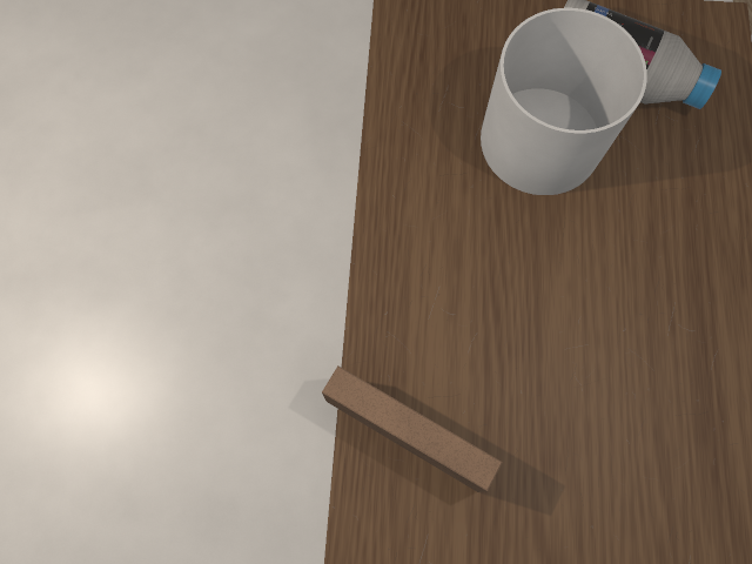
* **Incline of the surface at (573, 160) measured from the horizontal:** 90 deg
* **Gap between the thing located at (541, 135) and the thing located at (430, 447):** 18.6 cm
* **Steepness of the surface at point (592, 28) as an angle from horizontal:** 90 deg
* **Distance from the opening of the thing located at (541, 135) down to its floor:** 8.9 cm
